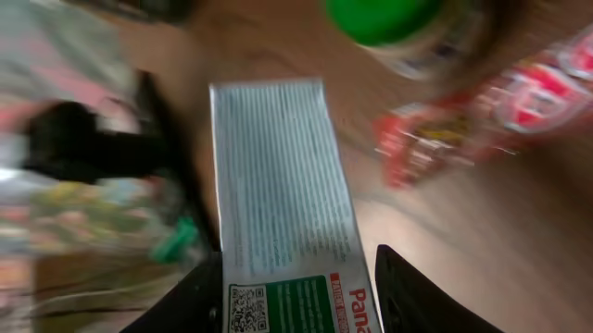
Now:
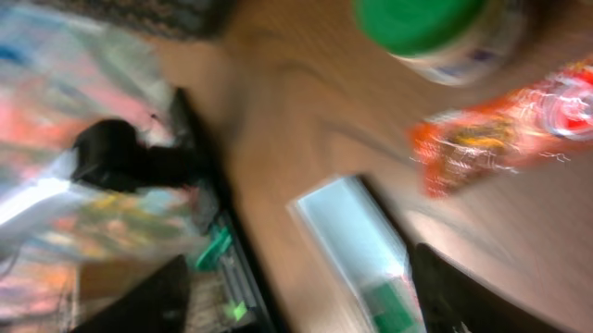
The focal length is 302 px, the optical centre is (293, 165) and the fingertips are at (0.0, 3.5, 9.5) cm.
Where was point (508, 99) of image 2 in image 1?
[468, 94]
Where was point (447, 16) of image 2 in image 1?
[410, 7]
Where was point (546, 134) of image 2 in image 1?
[498, 128]
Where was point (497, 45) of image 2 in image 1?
[456, 41]
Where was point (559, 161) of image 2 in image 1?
[510, 153]
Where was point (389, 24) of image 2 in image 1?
[355, 13]
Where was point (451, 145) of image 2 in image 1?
[414, 137]
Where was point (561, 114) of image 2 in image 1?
[512, 109]
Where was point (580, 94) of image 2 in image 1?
[529, 90]
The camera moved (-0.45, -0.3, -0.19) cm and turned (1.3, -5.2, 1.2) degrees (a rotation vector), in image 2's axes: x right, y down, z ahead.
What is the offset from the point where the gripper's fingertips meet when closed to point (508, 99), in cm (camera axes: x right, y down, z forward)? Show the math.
Same point in image 1: (468, 94)
Lens distortion: small
Corrected for the turn = (468, 94) rotated by (-1.3, 5.2, -1.2) degrees = (504, 93)
Disparity in y = 93 − 99 = -6 px, too small to triangulate
Estimated depth ≈ 16.7 cm
Right of the camera = (x − centre x) × depth / focal length = (508 − 293) × 16.7 / 302 = 11.9 cm
Down from the camera = (y − centre y) × depth / focal length = (99 − 165) × 16.7 / 302 = -3.6 cm
From the fingertips = (right, down, depth) − fingertips = (11.9, -3.6, 16.7) − (0.0, 3.5, 9.5) = (11.9, -7.1, 7.2) cm
If I closed now, would that point be between the fingertips? no
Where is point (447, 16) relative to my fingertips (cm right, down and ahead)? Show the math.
Same point in image 1: (410, 7)
Lens distortion: small
Corrected for the turn = (410, 7) rotated by (-1.3, 5.2, -1.2) degrees = (438, 7)
Disparity in x = 438 − 447 = -9 px, too small to triangulate
Estimated depth ≈ 13.6 cm
Right of the camera = (x − centre x) × depth / focal length = (447 − 293) × 13.6 / 302 = 6.9 cm
Down from the camera = (y − centre y) × depth / focal length = (16 − 165) × 13.6 / 302 = -6.7 cm
From the fingertips = (right, down, depth) − fingertips = (6.9, -6.7, 13.6) − (0.0, 3.5, 9.5) = (6.9, -10.2, 4.1) cm
If I closed now, would that point be between the fingertips? no
